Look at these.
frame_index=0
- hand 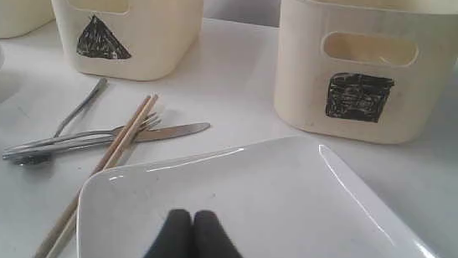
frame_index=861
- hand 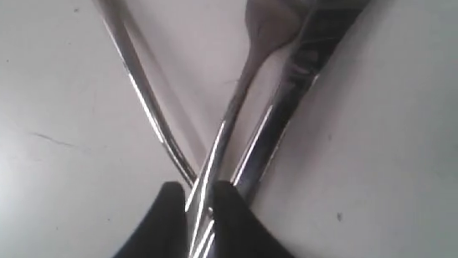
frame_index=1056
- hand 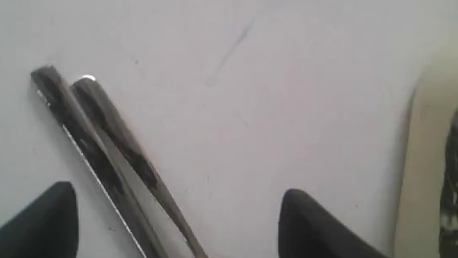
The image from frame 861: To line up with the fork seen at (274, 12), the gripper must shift right.
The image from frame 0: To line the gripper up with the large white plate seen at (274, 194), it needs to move 0.080 meters right.
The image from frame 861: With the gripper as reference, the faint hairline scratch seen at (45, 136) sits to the left.
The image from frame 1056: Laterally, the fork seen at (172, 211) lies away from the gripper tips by 0.009 meters left.
